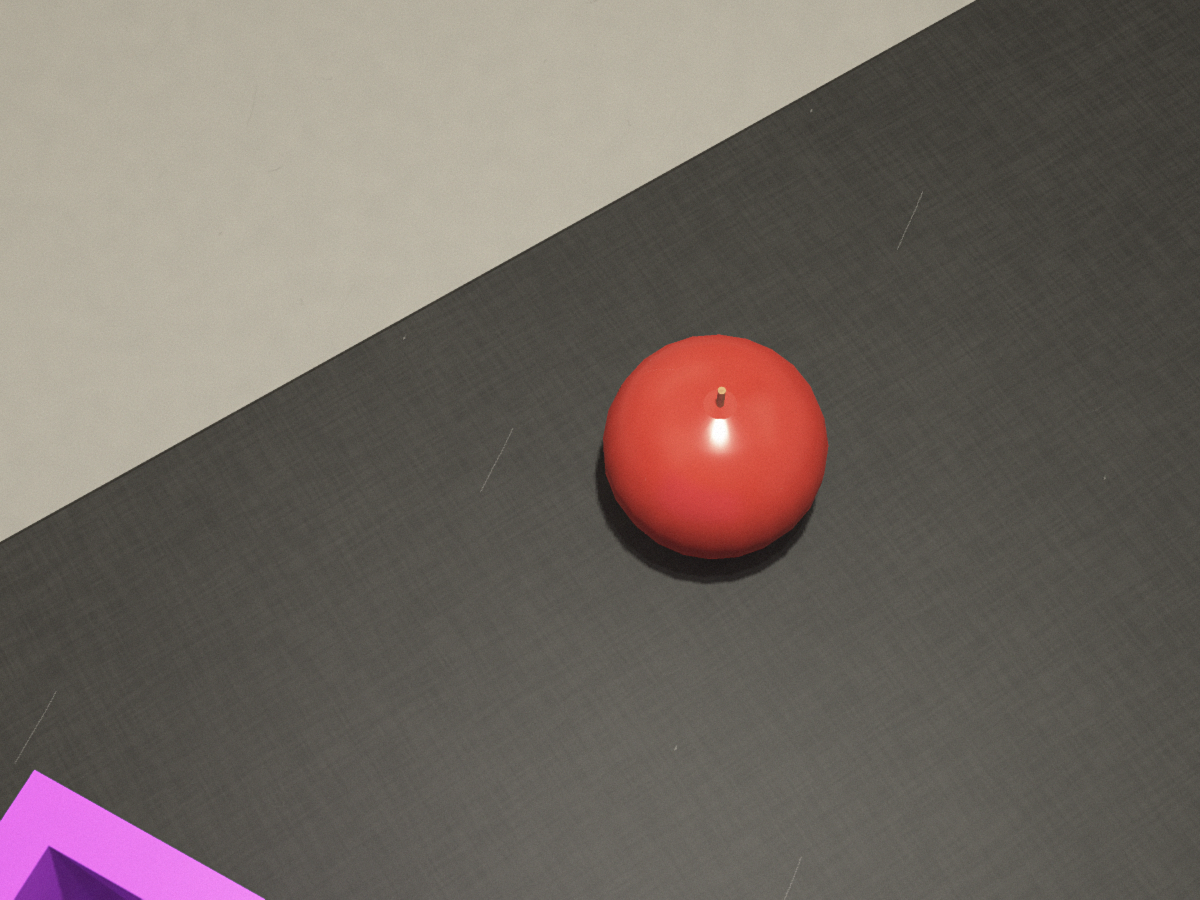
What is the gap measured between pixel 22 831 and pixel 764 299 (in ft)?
1.115

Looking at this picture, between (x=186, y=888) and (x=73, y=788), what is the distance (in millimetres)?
197

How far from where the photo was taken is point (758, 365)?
1.950 ft

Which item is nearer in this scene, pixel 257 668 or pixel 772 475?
pixel 772 475

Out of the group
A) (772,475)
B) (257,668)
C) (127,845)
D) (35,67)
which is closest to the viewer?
(127,845)

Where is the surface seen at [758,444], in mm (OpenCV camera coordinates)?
(49, -2, 582)

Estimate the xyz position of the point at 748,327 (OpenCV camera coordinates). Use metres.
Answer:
(0.053, -0.044, 0.670)

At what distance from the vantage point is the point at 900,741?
0.611 m

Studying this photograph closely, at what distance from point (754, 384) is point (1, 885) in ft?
0.894

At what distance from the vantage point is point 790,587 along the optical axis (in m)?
0.632

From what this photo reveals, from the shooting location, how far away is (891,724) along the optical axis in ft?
2.012

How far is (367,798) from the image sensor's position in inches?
23.82

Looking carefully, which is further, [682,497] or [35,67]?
[35,67]

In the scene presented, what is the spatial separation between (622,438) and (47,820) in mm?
229

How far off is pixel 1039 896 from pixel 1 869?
32.2 centimetres

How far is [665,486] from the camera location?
58.6 cm

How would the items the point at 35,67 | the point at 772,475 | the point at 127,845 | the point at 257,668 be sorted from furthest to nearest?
the point at 35,67 → the point at 257,668 → the point at 772,475 → the point at 127,845

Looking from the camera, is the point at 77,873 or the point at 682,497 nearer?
the point at 77,873

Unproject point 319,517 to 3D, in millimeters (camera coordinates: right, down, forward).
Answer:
(-96, 23, 643)

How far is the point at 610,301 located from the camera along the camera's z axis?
2.213 feet

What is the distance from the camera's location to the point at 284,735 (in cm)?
61.3

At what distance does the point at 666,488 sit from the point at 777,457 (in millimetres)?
36

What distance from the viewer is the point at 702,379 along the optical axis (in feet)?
1.932
